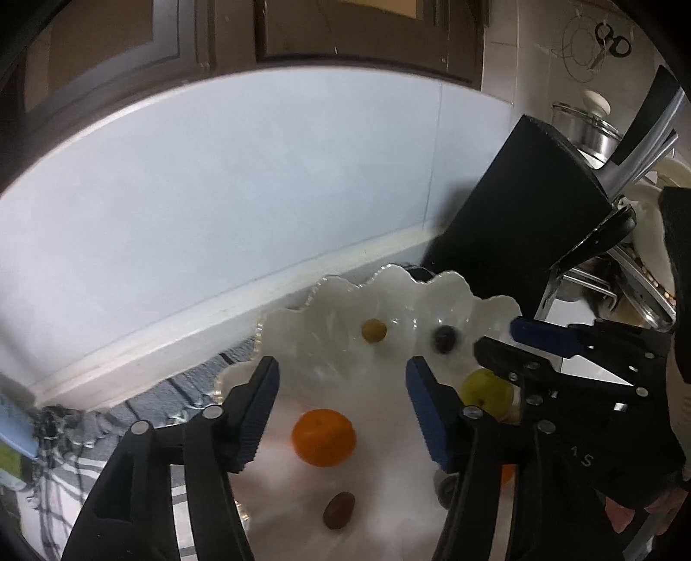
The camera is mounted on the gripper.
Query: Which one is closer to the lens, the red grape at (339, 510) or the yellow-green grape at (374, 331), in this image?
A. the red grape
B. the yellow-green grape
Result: A. the red grape
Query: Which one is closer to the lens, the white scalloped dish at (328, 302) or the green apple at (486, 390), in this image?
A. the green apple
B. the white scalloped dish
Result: A. the green apple
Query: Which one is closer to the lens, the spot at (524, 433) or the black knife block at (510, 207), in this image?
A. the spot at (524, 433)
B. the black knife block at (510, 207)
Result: A. the spot at (524, 433)
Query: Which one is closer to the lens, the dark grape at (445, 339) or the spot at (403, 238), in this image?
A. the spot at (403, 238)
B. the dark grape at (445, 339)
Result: B. the dark grape at (445, 339)
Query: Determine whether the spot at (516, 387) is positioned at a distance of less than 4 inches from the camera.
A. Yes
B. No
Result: B. No
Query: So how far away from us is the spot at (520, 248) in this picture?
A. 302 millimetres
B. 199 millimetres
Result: B. 199 millimetres
